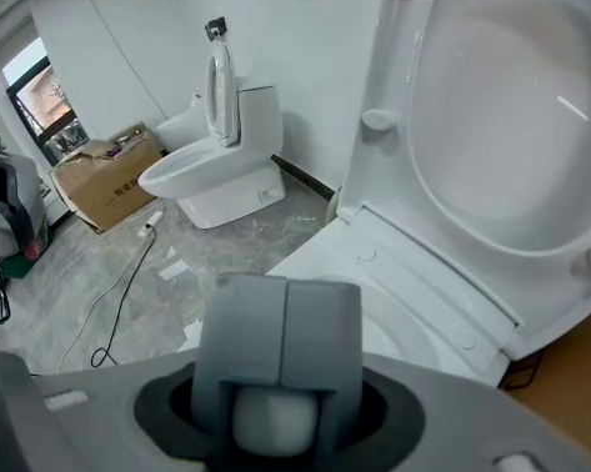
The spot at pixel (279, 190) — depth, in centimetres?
111.2 cm

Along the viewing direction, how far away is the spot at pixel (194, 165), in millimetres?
726 mm

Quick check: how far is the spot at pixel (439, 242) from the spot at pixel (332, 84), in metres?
0.736 m

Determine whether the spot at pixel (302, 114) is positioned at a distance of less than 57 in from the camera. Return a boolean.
True

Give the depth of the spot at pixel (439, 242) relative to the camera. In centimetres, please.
23.3 cm

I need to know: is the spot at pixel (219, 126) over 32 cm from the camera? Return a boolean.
True

